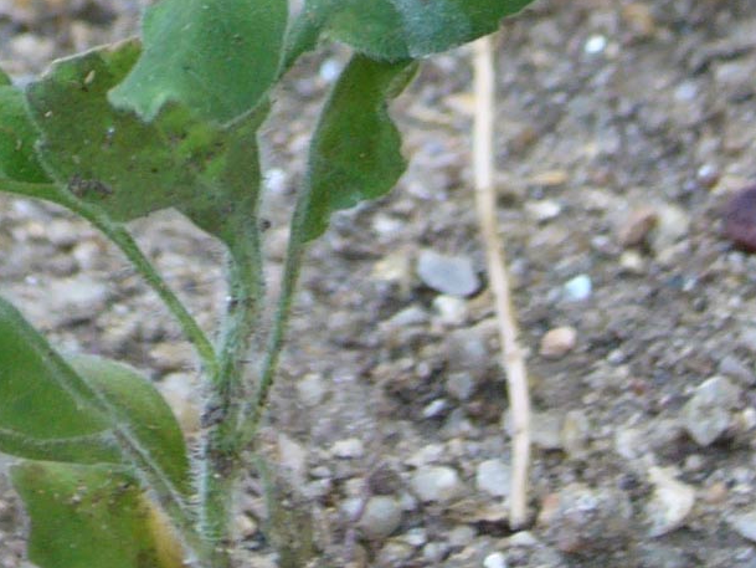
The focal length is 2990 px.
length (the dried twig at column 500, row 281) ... 5 cm
